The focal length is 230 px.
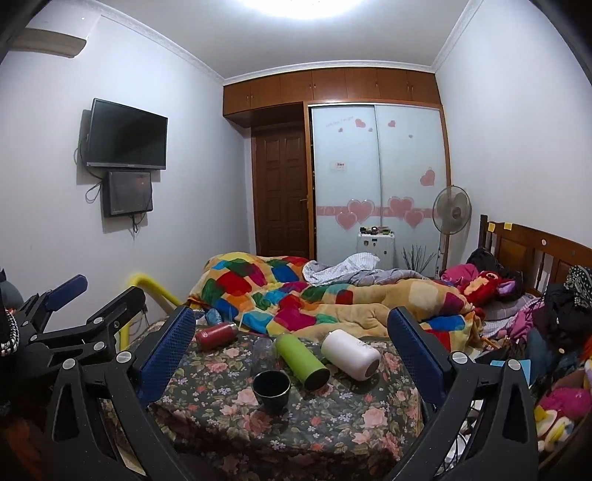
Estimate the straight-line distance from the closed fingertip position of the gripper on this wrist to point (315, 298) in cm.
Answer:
94.4

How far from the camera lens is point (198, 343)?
56.2cm

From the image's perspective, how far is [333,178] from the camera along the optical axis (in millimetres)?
2278

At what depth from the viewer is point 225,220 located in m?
2.639

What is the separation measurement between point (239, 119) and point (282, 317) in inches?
103.86

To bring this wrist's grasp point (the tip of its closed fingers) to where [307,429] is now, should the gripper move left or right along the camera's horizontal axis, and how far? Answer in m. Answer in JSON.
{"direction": "right", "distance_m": 0.034}

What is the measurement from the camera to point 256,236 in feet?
10.736

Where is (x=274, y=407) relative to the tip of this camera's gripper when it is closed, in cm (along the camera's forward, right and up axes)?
(22.1, -2.7, -27.0)

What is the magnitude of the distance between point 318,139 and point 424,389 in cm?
246.6

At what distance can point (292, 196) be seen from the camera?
3.012 meters

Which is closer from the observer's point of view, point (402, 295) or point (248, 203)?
point (402, 295)

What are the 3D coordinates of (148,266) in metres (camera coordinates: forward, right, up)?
(1.462, -1.040, -0.162)

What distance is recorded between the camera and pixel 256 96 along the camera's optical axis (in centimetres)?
225.0

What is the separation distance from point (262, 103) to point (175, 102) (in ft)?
3.428

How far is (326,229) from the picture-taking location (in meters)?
2.405

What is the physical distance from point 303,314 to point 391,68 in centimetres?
263.8

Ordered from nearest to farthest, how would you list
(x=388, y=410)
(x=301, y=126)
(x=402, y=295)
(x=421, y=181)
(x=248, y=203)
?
(x=388, y=410) < (x=402, y=295) < (x=421, y=181) < (x=301, y=126) < (x=248, y=203)

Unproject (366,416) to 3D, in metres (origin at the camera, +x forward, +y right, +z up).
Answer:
(0.336, 0.153, -0.338)

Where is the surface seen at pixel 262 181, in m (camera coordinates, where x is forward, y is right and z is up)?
(3.087, -0.359, 0.872)

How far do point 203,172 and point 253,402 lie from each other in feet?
7.204

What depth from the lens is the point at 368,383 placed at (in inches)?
16.72

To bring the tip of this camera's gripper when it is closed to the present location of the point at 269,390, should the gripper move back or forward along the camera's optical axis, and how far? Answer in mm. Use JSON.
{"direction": "forward", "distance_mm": 261}

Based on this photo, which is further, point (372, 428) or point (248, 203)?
point (248, 203)

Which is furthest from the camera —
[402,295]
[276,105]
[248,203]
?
[248,203]

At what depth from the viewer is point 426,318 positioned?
29.13 inches

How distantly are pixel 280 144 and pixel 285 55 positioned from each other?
1.291 metres
